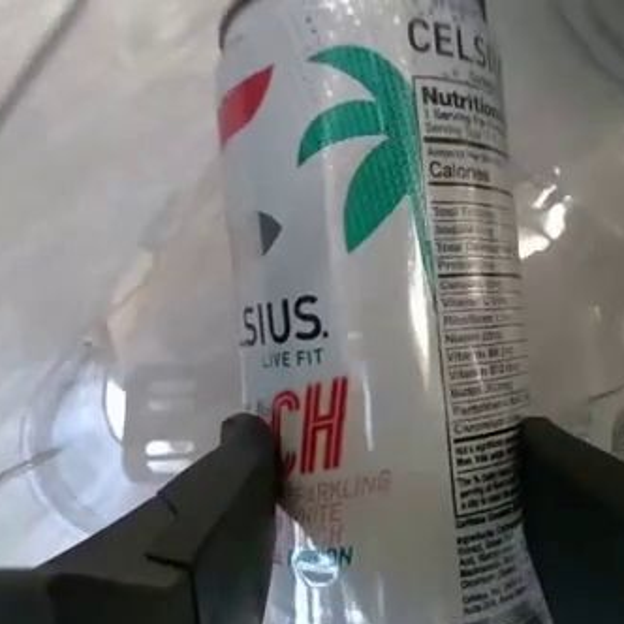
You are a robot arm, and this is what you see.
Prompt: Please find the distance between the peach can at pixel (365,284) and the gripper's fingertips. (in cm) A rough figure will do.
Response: ~3 cm

